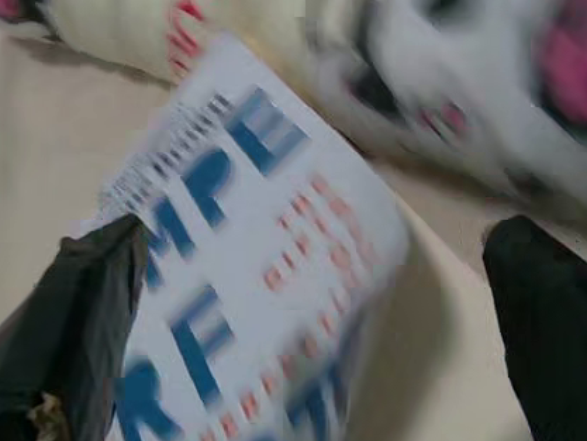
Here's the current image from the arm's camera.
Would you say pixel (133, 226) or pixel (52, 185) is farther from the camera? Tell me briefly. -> Between pixel (52, 185) and pixel (133, 226), the one that lies farther from the camera is pixel (52, 185).
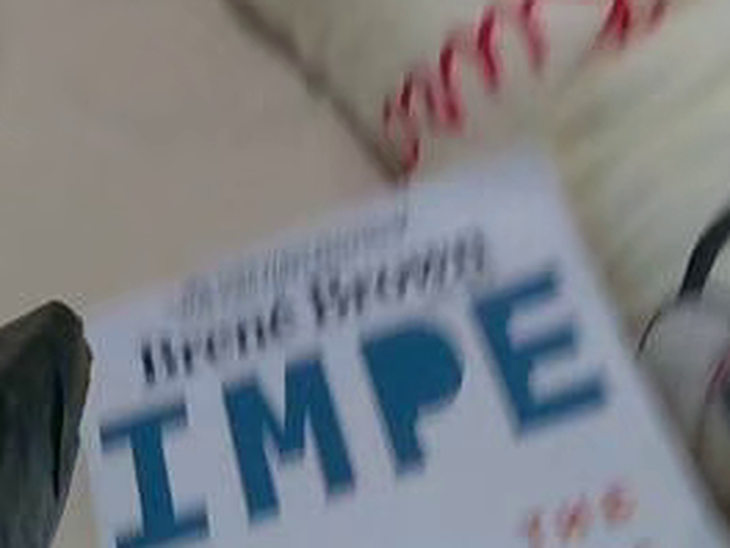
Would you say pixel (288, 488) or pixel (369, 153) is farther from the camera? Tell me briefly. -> Between pixel (369, 153) and pixel (288, 488), the one that lies farther from the camera is pixel (369, 153).
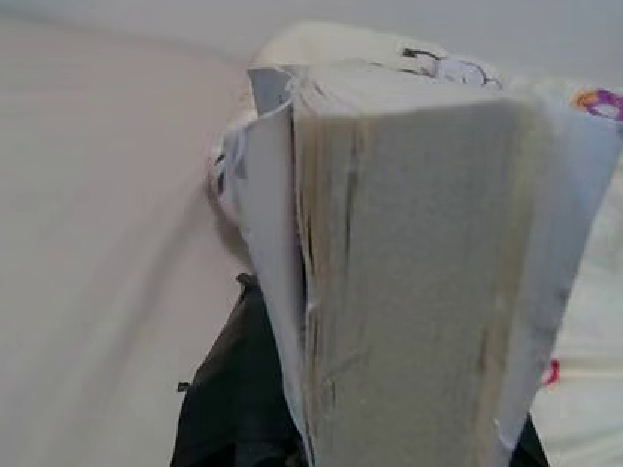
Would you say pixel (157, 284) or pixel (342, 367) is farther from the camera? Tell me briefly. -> Between pixel (342, 367) and pixel (157, 284), the one that lies farther from the camera is pixel (157, 284).
